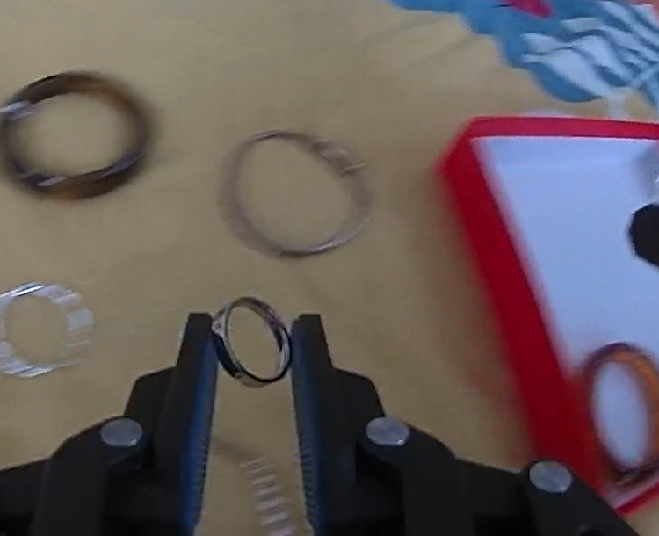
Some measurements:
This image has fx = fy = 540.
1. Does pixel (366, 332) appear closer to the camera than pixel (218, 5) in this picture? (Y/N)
Y
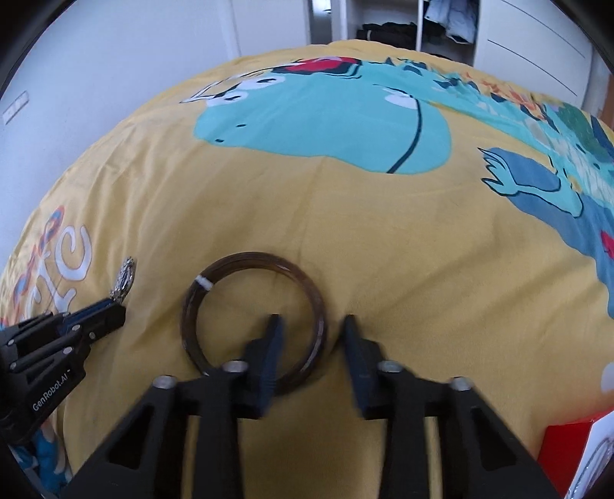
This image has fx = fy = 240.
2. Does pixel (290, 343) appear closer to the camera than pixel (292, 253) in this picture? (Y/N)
Y
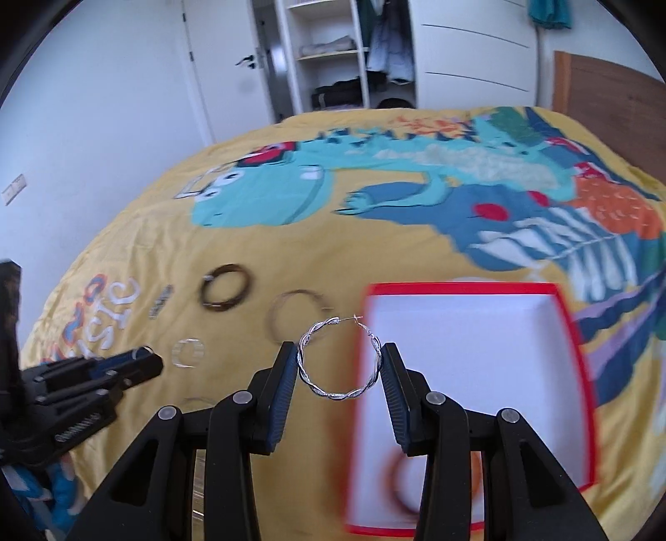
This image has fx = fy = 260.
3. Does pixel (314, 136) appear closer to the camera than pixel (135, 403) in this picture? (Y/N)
N
